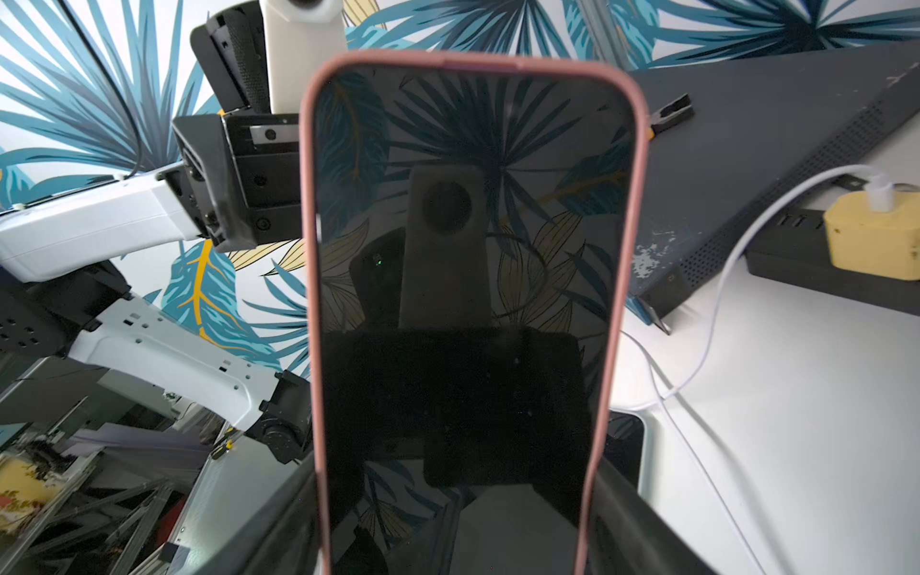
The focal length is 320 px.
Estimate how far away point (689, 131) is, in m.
0.377
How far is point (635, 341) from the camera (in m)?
0.315
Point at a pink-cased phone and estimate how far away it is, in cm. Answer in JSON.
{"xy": [407, 58], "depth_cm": 6.4}
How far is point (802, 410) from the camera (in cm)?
21.5
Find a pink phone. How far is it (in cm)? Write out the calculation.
Pixel: (474, 160)
Edge pixels: (308, 311), (622, 313)
Size in the image = sqrt((622 - 308)^2 + (313 - 311)^2) = 314 px
Real size: about 7.4 cm
Distance from the camera = focal length * real size / size in the image = 320 * 7.4 / 314 = 7.5 cm
